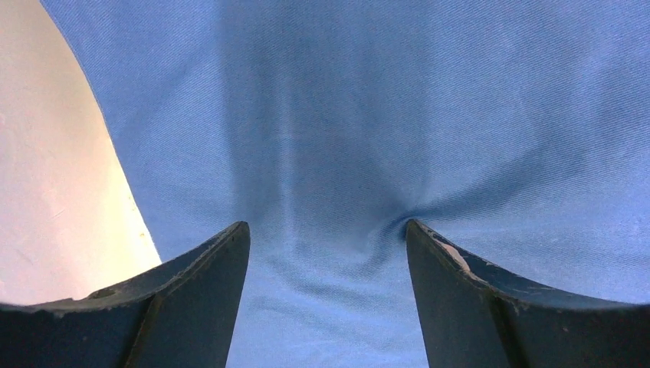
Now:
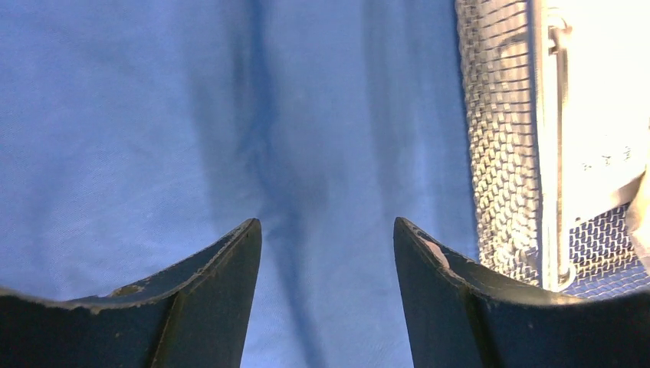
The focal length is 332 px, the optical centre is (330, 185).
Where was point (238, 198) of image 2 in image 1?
out of view
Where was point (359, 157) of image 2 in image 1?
out of view
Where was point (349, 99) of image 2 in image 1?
out of view
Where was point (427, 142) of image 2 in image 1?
out of view
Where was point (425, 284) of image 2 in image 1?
on the gripper
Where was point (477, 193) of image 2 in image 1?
out of view
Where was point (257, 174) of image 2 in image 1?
out of view
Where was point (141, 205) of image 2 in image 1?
[596, 224]
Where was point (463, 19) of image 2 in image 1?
out of view
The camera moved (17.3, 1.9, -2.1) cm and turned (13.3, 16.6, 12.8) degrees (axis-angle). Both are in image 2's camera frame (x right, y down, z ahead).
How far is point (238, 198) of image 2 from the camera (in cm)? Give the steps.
In image 1: out of view, so can't triangulate
Depth ~ 18.5 cm
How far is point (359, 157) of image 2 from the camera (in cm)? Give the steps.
In image 1: out of view, so can't triangulate
Depth ~ 19.3 cm
